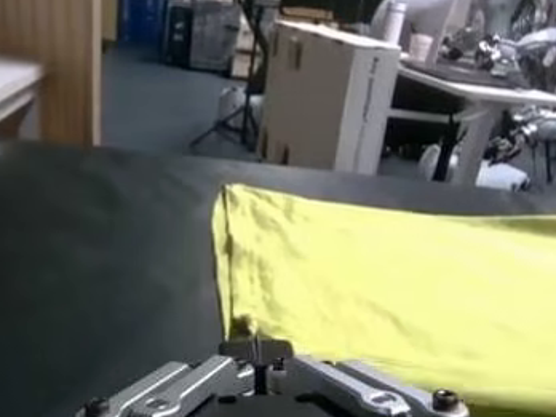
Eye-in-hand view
how far away is pixel column 550, row 114 from pixel column 39, row 71
I need it in centimetres.

199.7 centimetres

Looking at this photo, what's the depth of pixel column 550, row 114? I need it in centimetres.

222.1 centimetres

Check if pixel column 39, row 71 is closer to camera than pixel column 109, row 82. (Y/N)

Y

What's the depth of pixel column 409, row 229 in this frame? I need it in centimetres.

45.7 centimetres

distance from camera to pixel column 444, row 10? I need it in centimetres.

238.3 centimetres

dist pixel column 409, row 229 to pixel column 232, row 261? I need it in centimetres.

17.5 centimetres

How far is pixel column 232, row 261 from me, looking through this camera? I need it in centimetres.

35.8 centimetres

Please tell me the depth of pixel column 393, row 326 as seen from the camera. I need it in centimetres.

31.9 centimetres

